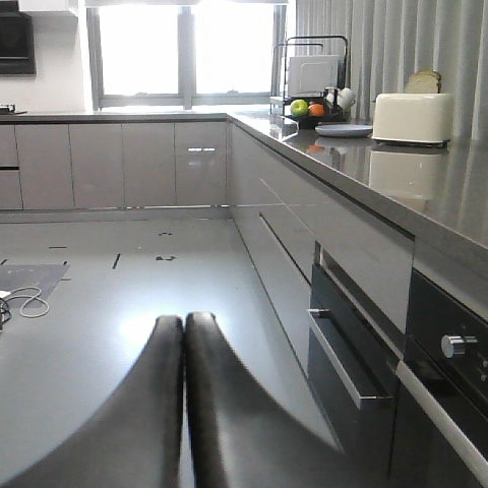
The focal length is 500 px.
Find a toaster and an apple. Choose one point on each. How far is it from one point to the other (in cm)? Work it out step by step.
Toaster: pixel (412, 119), depth ~ 151.9 cm
Apple: pixel (299, 106), depth ~ 222.1 cm
Difference across the image ~ 26.7 cm
Depth difference = 222.1 - 151.9 = 70.2 cm
Distance = sqrt(difference across the image**2 + depth difference**2) = sqrt(26.7**2 + 70.2**2) = 75.1 cm
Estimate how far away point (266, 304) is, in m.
2.40
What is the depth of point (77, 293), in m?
2.61
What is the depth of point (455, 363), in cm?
73.1
